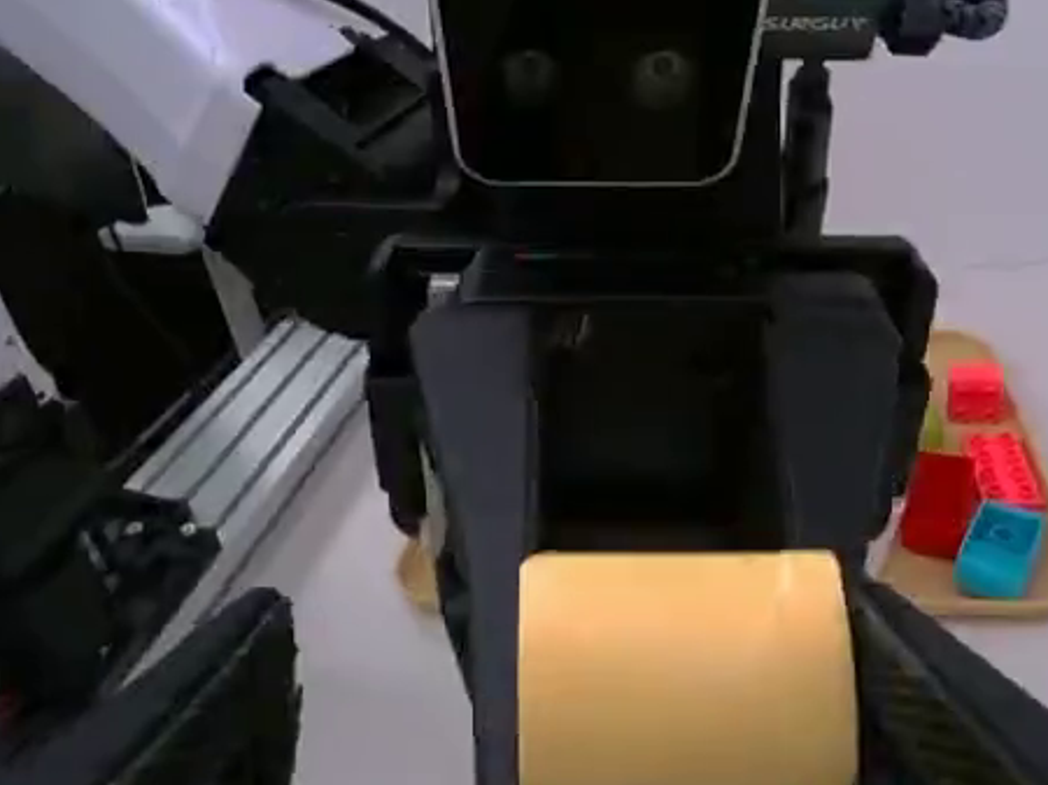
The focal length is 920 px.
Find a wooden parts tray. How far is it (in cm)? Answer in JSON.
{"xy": [1044, 595], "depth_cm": 46.1}
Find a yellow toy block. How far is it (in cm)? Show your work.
Location: (685, 686)
Endpoints: (518, 698), (855, 698)
Apparent size = 855 - 518 = 337 px
Actual size ≈ 3.1 cm
Distance from the camera = focal length · actual size / apparent size = 920 · 3.1 / 337 = 8.5 cm
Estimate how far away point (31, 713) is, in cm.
44.6
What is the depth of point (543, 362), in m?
0.146
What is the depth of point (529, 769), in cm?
8.4
